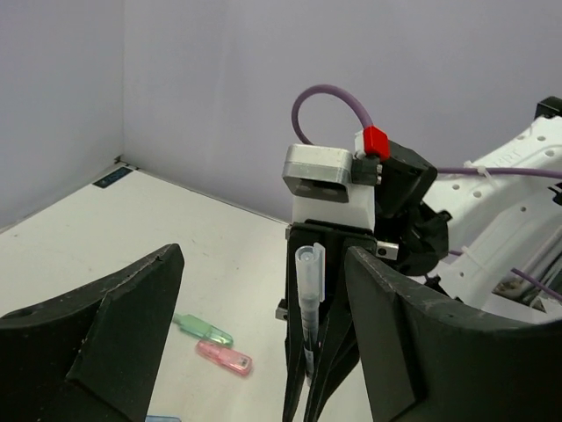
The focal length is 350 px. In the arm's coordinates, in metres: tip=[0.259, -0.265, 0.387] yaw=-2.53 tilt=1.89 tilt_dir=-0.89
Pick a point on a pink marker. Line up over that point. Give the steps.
Pink marker: at (225, 356)
Going straight down, the gripper lands: below the picture
Error right in the picture ≈ 0.005 m
Error up in the picture ≈ 0.199 m
Picture right, in the arm's axes = (cos(yaw), sin(yaw)) = (cos(-2.53), sin(-2.53)) = (-0.819, -0.574)
Picture up, in the arm's axes = (-sin(yaw), cos(yaw)) = (0.574, -0.819)
Move = error right · picture right + error up · picture up = 0.005 · (-0.819, -0.574) + 0.199 · (0.574, -0.819) = (0.110, -0.166) m
Goal = tip + move = (0.259, -0.265) + (0.110, -0.166) = (0.369, -0.431) m
Length of the move = √(0.110² + (-0.166)²) = 0.199 m
Already lined up (within 0.02 m)? 0.199 ≥ 0.02, so no
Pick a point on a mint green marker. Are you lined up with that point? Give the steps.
Mint green marker: at (204, 330)
Going straight down, the gripper lands: below the picture
Error right in the picture ≈ -0.032 m
Error up in the picture ≈ 0.236 m
Picture right, in the arm's axes = (cos(yaw), sin(yaw)) = (cos(-2.53), sin(-2.53)) = (-0.819, -0.574)
Picture up, in the arm's axes = (-sin(yaw), cos(yaw)) = (0.574, -0.819)
Move = error right · picture right + error up · picture up = -0.032 · (-0.819, -0.574) + 0.236 · (0.574, -0.819) = (0.162, -0.175) m
Goal = tip + move = (0.259, -0.265) + (0.162, -0.175) = (0.421, -0.440) m
Length of the move = √(0.162² + (-0.175)²) = 0.238 m
Lined up (within 0.02 m)? 0.238 ≥ 0.02, so no
